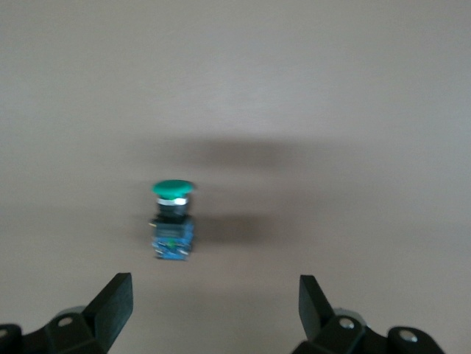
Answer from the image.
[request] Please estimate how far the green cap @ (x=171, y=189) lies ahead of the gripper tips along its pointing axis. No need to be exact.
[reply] Roughly 12 cm.
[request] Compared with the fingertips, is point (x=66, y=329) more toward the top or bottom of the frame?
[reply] Bottom.
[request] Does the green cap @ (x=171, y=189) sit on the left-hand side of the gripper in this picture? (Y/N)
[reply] Y.
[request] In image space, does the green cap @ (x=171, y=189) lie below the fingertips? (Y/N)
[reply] N.
